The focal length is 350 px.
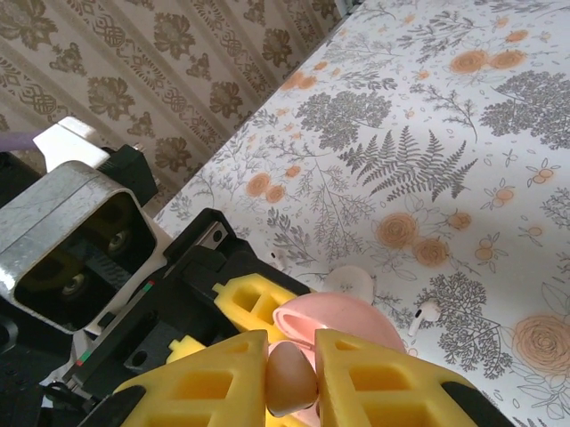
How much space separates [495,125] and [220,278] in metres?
0.337

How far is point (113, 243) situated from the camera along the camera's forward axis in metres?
0.111

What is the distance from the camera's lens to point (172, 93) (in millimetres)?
591

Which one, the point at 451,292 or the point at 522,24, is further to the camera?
the point at 522,24

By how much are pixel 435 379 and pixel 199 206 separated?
0.500 m

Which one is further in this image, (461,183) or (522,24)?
(522,24)

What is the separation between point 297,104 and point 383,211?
0.266m

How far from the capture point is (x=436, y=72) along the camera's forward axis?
1.422 feet

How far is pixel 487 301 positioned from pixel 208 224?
22.8 centimetres

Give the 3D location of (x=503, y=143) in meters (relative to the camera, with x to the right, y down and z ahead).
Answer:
(0.210, -0.068, 0.336)

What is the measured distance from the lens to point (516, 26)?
0.409 meters

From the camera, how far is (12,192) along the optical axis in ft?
0.528

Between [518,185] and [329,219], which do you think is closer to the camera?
[518,185]

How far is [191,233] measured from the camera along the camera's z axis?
0.170 meters

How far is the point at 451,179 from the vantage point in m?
0.344

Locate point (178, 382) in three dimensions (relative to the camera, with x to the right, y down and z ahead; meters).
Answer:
(-0.021, 0.033, 0.066)

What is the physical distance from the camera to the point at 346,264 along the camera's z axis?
352mm

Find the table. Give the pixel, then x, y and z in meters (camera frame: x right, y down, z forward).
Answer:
[463,107], at (0.196, -0.118, 0.384)
